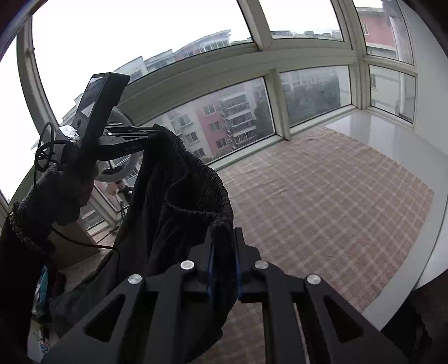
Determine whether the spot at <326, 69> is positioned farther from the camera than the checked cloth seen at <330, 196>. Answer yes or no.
Yes.

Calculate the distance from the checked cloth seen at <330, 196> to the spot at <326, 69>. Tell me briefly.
Straight line: 29.5 inches.

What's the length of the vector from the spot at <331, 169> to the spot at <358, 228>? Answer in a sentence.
That's roughly 10.1 inches.

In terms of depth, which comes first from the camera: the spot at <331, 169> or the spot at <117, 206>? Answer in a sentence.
Pretty sure it's the spot at <331, 169>.

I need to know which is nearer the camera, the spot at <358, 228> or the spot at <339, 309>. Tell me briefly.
Going with the spot at <339, 309>.

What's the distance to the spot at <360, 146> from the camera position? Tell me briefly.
21.8 inches, roughly.

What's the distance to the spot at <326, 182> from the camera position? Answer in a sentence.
The camera is 19.3 inches from the spot at <326, 182>.

